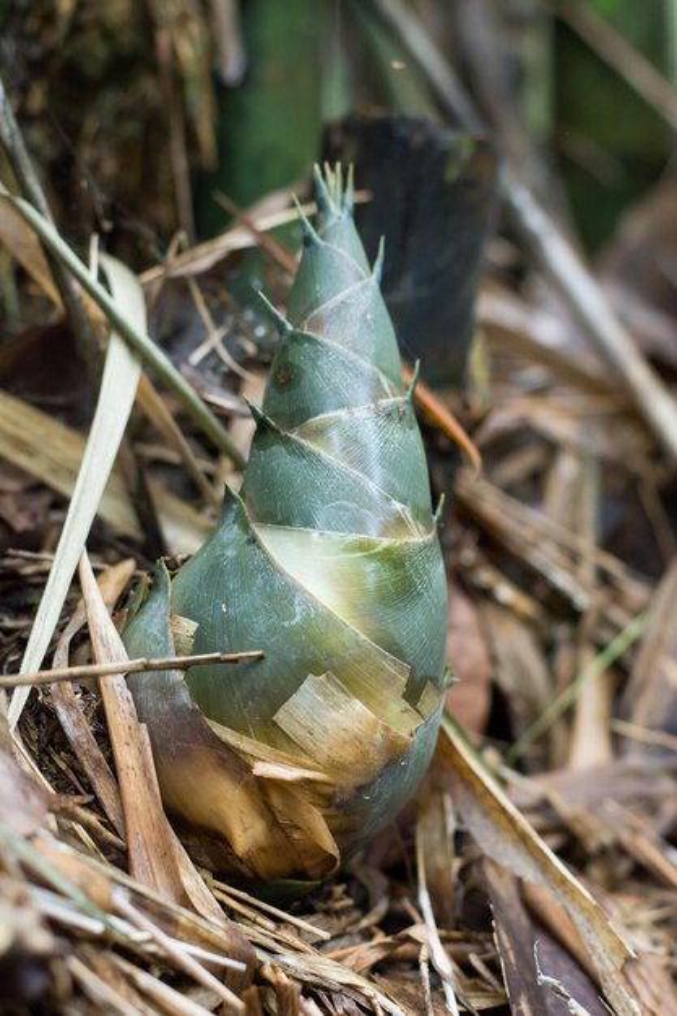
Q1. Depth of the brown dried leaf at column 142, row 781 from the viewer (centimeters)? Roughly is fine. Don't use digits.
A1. forty-four centimetres

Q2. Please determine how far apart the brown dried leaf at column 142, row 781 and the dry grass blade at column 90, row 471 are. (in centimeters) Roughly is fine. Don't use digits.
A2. ten centimetres

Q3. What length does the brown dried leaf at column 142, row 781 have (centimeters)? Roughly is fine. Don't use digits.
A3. twelve centimetres

